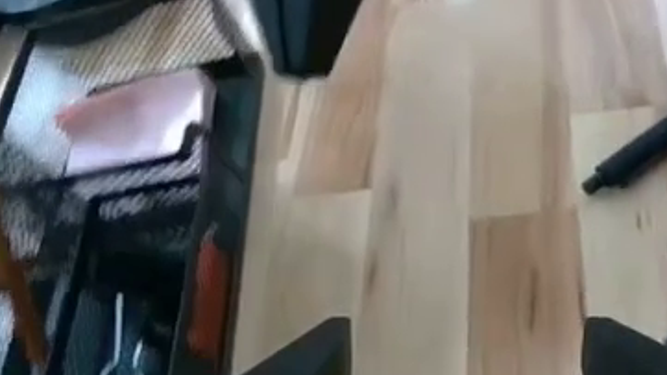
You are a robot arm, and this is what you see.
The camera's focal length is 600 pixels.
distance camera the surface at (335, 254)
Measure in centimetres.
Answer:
Estimated at 25.5 centimetres.
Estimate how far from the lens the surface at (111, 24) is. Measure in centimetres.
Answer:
I'd say 40.5 centimetres.
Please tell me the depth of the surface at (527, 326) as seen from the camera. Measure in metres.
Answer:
Approximately 0.207 metres.
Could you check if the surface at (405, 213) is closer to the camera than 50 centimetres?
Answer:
Yes.
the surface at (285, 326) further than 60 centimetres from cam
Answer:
No.
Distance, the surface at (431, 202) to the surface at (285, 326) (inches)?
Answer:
I get 3.1 inches.
